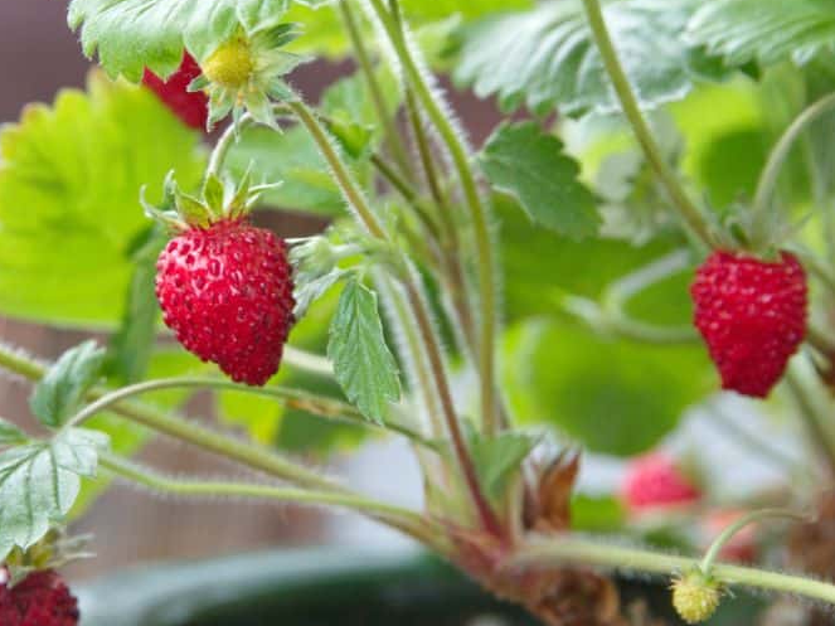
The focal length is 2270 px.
What's the range from the camera to the green calyx at <248, 76>?
Answer:
0.224 meters
What's the as-the-crow-flies distance from the red strawberry at <228, 296> to the leaf stem at <471, 205>?
Answer:
0.046 meters
Could you estimate how far the leaf stem at <471, 205> is from the camera?
Answer:
0.258 meters
Is the hairy stem at <722, 572> or point <81, 290> the nearer one?
Answer:
the hairy stem at <722, 572>
Quick one: depth of point <256, 282>?
Answer:
0.224 meters
what is distance between the green calyx at <248, 76> and the hairy stem at <722, 572>
Answer:
0.075 meters
Camera-to-red strawberry at <228, 296> range?
Answer:
0.223 meters
